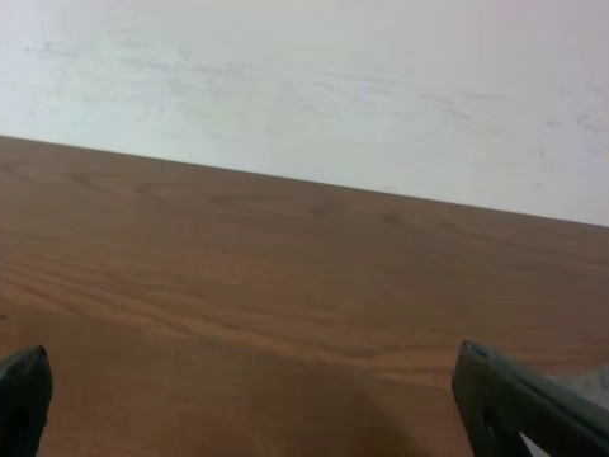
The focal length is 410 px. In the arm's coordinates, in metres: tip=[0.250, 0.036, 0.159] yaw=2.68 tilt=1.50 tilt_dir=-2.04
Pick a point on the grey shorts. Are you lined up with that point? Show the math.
Grey shorts: at (605, 389)
Spot straight below the gripper: below the image
Offset right in the image ~ 0.285 m
Offset up in the image ~ 0.152 m
Image right, in the arm's axes = (cos(yaw), sin(yaw)) = (cos(2.68), sin(2.68)) = (-0.895, 0.445)
Image up, in the arm's axes = (-sin(yaw), cos(yaw)) = (-0.445, -0.895)
Move = offset right * image right + offset up * image up = 0.285 * (-0.895, 0.445) + 0.152 * (-0.445, -0.895) = (-0.323, -0.009) m
Goal = tip + move = (0.250, 0.036) + (-0.323, -0.009) = (-0.073, 0.027) m
Length of the move = sqrt((-0.323)**2 + (-0.009)**2) = 0.323 m
Lined up (within 0.02 m)? 0.323 >= 0.02, so no
